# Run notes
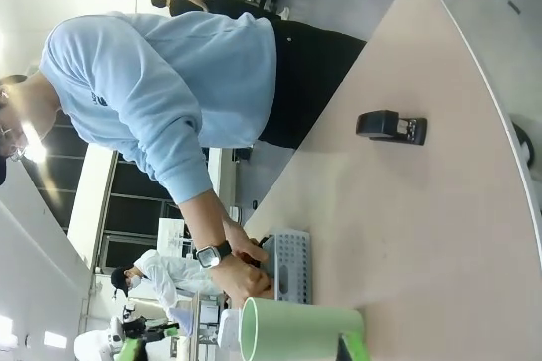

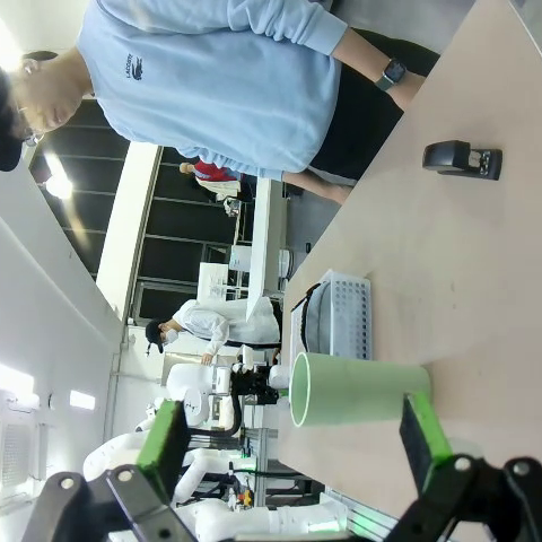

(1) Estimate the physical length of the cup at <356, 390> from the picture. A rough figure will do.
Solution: 17 cm.
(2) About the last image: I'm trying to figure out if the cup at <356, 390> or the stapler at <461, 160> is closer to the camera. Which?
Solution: The stapler, I think.
